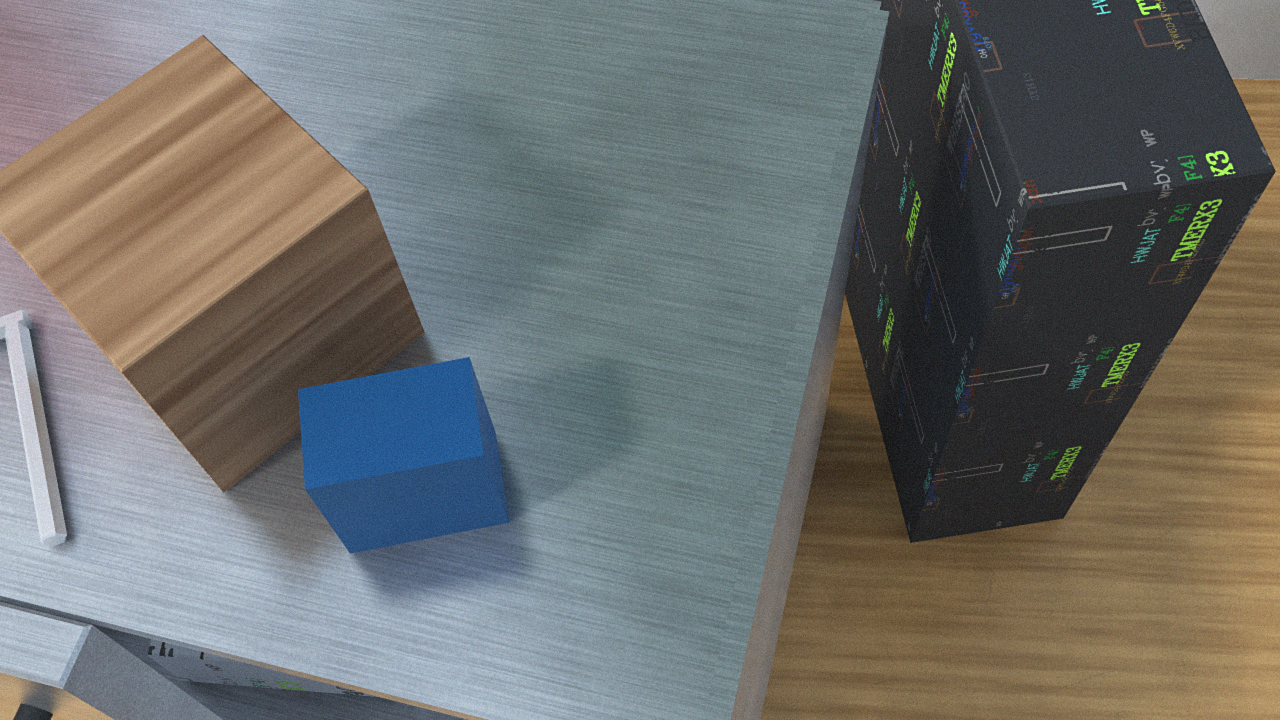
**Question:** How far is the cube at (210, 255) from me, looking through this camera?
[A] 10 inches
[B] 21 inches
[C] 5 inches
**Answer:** [A]

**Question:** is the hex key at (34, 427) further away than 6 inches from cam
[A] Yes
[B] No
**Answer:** [A]

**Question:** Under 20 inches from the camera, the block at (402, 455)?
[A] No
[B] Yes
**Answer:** [B]

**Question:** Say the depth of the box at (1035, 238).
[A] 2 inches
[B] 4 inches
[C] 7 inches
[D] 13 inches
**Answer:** [D]

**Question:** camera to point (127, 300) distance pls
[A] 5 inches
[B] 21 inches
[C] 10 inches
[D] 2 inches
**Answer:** [C]

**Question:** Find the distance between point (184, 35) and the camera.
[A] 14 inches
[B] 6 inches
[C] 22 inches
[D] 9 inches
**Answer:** [A]

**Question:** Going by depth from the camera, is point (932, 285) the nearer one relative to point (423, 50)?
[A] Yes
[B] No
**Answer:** [B]

